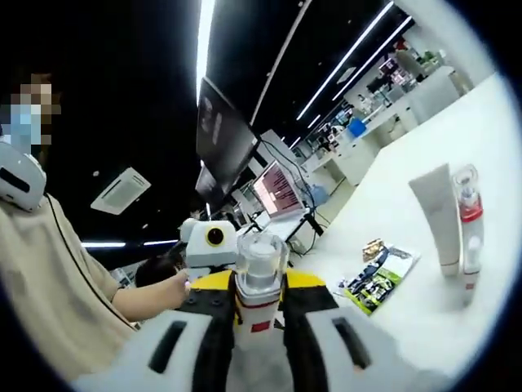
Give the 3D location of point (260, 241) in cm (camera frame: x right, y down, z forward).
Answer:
(0.1, 2.9, 10.3)

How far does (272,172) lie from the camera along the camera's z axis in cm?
72.1

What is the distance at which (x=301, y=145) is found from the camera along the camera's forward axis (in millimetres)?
5036

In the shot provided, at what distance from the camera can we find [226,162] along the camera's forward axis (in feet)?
2.48

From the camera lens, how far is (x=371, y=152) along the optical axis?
218.9 centimetres

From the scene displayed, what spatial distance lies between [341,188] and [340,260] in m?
3.40

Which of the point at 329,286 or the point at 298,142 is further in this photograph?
the point at 298,142

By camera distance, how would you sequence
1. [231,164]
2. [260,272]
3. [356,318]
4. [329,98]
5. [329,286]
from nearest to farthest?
[356,318] < [260,272] < [329,286] < [231,164] < [329,98]

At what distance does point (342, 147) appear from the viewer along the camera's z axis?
105.72 inches

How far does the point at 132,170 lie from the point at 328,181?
3.80 metres

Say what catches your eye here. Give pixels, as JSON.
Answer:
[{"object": "clear cap", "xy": [261, 257]}, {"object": "red-banded spray bottle", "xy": [467, 216]}, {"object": "white tube", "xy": [434, 214]}]

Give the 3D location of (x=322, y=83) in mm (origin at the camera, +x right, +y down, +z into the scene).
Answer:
(1747, -3129, 3846)

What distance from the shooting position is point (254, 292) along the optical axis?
0.09 metres

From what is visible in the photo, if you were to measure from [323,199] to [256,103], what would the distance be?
2.50 metres

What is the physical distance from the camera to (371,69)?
3058 mm

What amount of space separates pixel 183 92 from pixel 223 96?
1795 mm

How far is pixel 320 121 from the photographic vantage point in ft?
16.06
